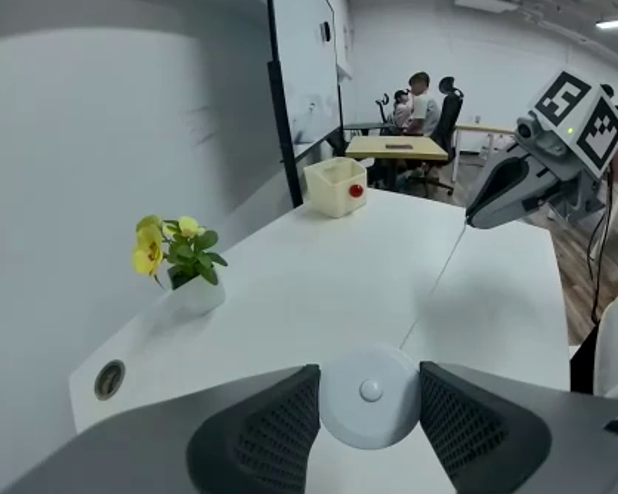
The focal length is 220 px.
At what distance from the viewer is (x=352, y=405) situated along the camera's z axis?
3.30 inches

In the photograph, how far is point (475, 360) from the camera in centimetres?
18.8

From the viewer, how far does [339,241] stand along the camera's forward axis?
0.435 metres

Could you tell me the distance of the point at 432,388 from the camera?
0.069 m

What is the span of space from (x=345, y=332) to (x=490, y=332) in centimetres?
18.8

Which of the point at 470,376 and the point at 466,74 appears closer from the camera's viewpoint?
the point at 470,376

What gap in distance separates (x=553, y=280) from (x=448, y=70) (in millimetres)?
4666

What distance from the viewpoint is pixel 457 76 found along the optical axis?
2840mm

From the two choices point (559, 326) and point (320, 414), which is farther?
point (559, 326)

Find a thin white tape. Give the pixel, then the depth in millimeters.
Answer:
[436, 290], 284 millimeters

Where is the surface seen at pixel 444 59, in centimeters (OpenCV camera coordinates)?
(219.4, -344.6, 282.7)

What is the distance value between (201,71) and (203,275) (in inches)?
31.84

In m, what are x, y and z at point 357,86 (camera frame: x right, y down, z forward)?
(0.770, -3.085, 3.689)

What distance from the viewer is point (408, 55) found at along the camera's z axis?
3049 millimetres

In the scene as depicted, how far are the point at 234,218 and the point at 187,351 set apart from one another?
0.745m

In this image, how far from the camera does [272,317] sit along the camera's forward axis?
1.034 feet

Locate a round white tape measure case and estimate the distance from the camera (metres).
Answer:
[368,395], 0.083 metres

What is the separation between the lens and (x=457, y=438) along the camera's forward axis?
4.8 cm

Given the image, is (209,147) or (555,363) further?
(209,147)
